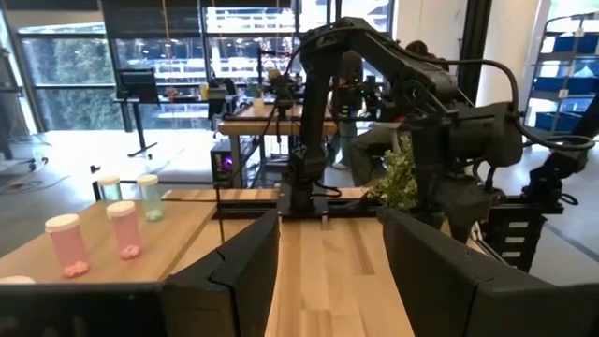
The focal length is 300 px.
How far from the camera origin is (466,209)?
373 millimetres

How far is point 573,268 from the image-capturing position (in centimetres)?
192.8

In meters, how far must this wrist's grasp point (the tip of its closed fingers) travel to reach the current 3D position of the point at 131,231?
0.303

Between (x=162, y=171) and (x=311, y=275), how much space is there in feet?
11.120

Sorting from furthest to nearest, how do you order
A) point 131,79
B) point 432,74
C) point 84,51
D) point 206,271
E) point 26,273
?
point 84,51 → point 131,79 → point 432,74 → point 26,273 → point 206,271

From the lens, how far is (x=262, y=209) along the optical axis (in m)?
0.758

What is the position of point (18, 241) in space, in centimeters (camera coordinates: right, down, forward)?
(-206.7, 50.6, 218.1)

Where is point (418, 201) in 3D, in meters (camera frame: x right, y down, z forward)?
(0.173, 0.045, 0.451)

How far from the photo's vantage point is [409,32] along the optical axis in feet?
14.386

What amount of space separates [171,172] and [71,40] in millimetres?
2528

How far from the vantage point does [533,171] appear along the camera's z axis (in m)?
0.754

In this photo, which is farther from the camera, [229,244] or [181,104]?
[181,104]

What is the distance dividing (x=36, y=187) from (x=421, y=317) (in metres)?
4.156

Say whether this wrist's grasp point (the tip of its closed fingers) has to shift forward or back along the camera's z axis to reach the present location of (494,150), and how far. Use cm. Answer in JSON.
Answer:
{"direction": "forward", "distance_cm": 24.2}

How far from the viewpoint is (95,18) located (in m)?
4.029

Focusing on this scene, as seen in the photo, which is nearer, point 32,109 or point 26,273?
point 26,273

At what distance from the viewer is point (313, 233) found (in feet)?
2.216

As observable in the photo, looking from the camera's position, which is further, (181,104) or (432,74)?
(181,104)

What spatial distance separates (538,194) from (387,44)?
1.950ft

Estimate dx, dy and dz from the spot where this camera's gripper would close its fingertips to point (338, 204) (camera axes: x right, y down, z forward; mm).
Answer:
(81, 65, 666)

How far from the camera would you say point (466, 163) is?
39.3cm

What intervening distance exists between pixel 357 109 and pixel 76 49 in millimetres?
4165

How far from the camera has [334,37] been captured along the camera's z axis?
1.737 feet

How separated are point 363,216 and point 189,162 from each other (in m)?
3.428

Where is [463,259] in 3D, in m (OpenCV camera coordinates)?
(0.036, 0.020, 0.068)

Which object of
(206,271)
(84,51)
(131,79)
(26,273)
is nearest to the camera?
(206,271)

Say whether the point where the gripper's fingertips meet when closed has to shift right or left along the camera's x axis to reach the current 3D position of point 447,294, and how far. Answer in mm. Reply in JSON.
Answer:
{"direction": "right", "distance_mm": 22}
